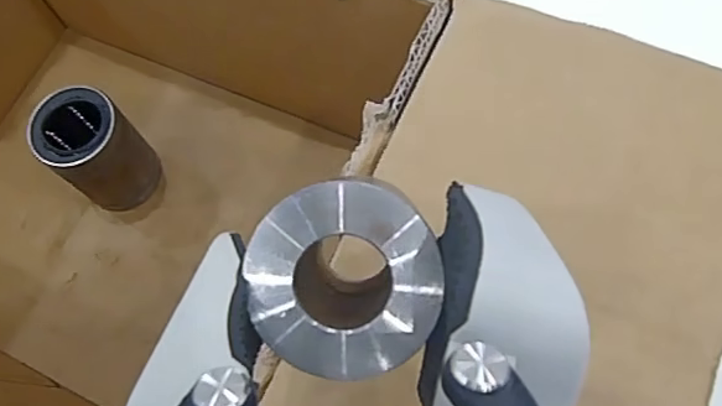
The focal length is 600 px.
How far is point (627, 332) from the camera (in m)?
0.174
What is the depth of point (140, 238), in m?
0.372
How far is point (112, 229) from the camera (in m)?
0.376
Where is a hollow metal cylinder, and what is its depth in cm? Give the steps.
Position in the image: (79, 134)
Edges: (45, 100), (144, 199)
Size in the image = sqrt((144 - 45)^2 + (199 - 100)^2) = 140 px
Actual size: about 7.9 cm
Depth = focal length * actual size / size in the image = 600 * 7.9 / 140 = 33.9 cm
